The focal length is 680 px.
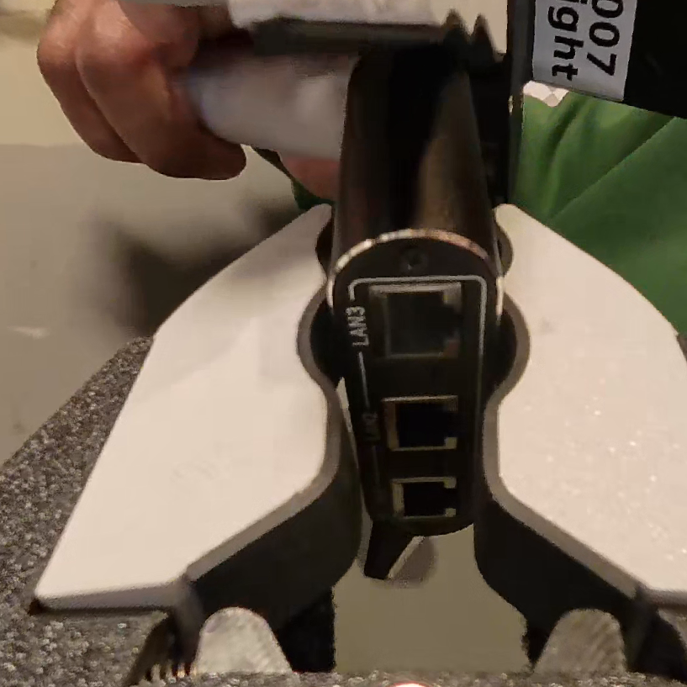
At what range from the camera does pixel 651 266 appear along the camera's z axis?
0.297 metres

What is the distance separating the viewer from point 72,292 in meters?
0.203

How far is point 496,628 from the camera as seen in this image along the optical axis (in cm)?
25.5

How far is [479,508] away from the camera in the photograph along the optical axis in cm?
7.9

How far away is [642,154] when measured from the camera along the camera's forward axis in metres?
0.320

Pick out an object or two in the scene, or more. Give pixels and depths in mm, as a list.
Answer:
- black switch (416, 344): 88 mm

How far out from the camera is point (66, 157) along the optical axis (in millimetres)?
238

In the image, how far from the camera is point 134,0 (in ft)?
0.344

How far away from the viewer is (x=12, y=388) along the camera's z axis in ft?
0.565
